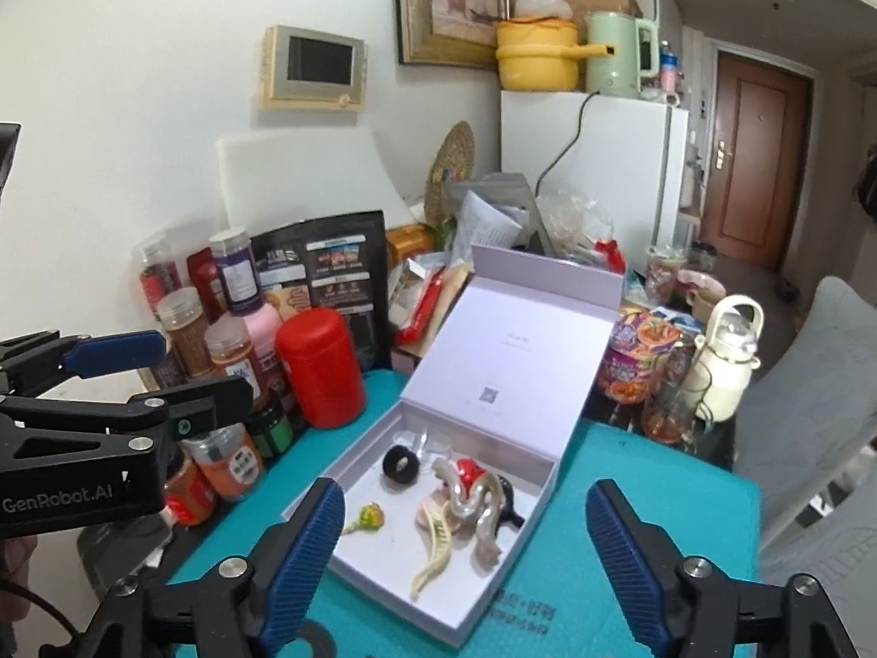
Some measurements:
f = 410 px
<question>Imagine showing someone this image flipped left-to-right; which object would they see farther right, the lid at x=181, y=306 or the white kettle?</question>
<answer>the lid</answer>
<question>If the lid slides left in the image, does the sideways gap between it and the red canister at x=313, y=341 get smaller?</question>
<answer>no</answer>
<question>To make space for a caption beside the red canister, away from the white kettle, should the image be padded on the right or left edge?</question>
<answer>left</answer>
